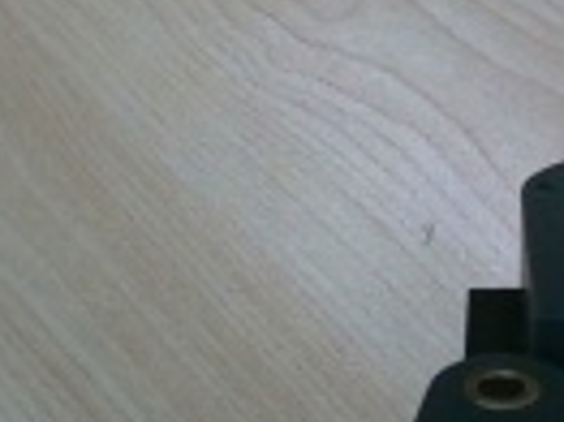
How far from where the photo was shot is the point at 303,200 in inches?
6.37

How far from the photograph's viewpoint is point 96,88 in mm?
187

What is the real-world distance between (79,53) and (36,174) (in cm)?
2.6

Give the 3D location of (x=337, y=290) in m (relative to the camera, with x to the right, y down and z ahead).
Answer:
(0.009, 0.013, 0.153)

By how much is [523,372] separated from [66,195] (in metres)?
0.120

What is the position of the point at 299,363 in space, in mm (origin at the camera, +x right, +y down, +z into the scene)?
(3, 24, 150)

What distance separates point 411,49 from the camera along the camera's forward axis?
0.167m

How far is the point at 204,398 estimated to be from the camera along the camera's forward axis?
15.3cm

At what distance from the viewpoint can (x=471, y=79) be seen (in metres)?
0.161

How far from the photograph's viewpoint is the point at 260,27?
0.593 ft

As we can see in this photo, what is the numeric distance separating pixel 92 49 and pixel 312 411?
3.38 inches

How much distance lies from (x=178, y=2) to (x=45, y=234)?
0.051m

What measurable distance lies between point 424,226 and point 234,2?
6.2cm

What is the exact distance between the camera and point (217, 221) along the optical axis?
166 millimetres

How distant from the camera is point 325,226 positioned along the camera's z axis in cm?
15.9

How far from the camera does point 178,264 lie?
0.541 feet

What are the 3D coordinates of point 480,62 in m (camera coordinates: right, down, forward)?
(0.035, -0.026, 0.162)
